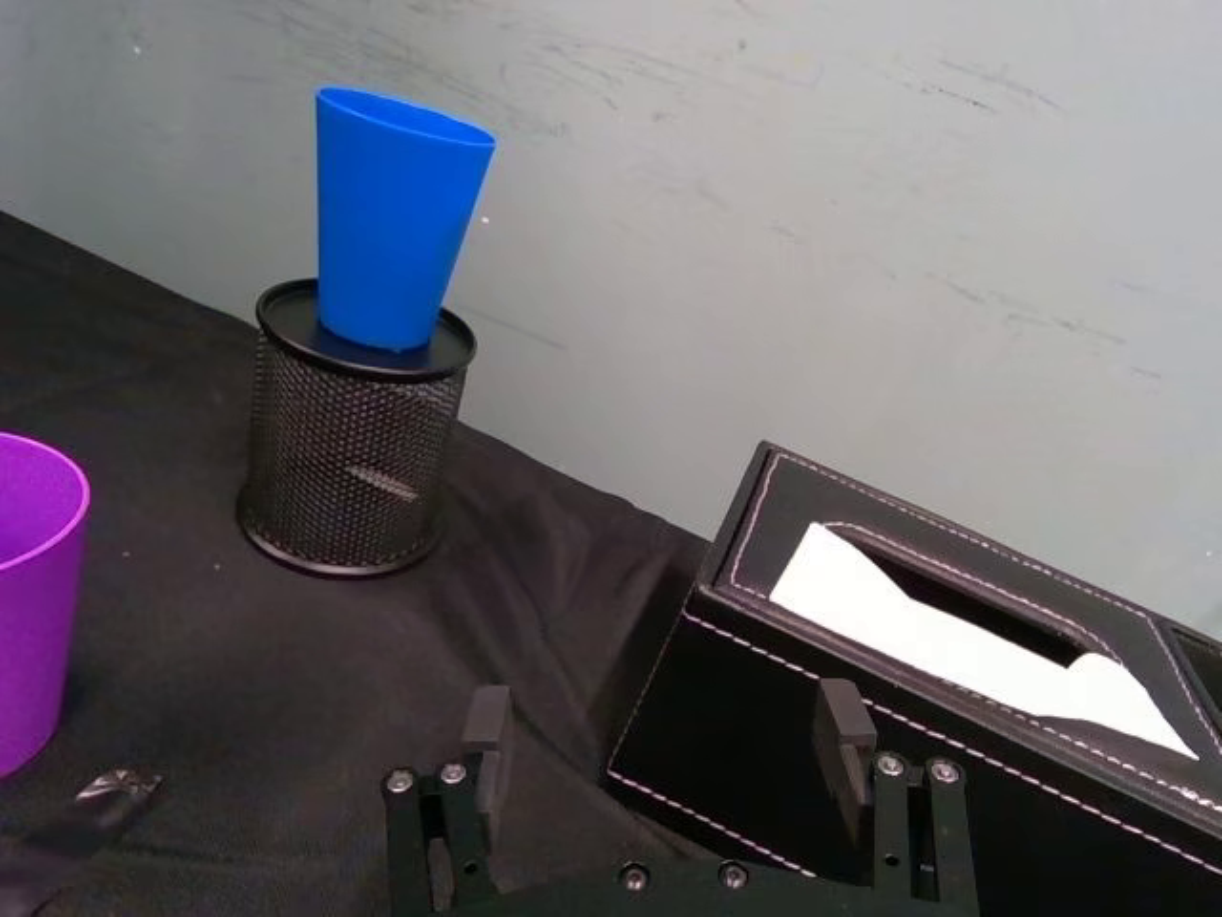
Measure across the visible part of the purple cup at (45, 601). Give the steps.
Actual size ≈ 8.5 cm
Edge pixels: (45, 446), (45, 746)
Apparent size = 746 - 446 = 300 px
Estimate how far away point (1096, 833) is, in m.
0.203
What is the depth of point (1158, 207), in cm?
55.1
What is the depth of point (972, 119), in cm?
56.4
